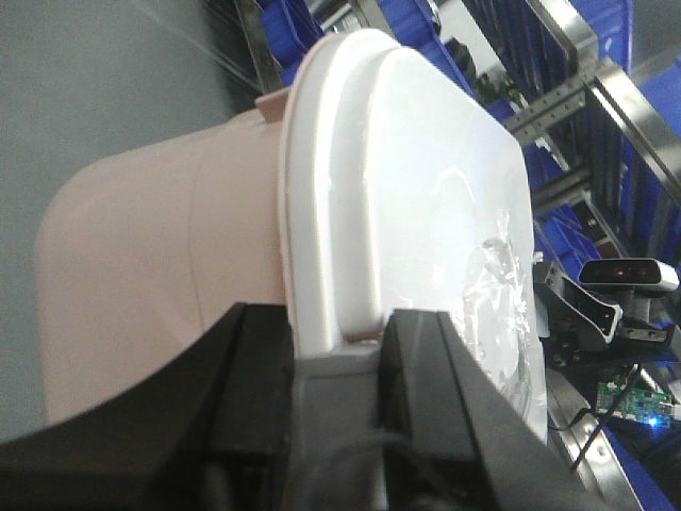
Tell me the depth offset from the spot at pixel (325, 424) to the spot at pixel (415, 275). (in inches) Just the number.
1.0

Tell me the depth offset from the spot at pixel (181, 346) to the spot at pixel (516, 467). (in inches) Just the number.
-2.9

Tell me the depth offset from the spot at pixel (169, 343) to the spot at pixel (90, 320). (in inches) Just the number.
1.2

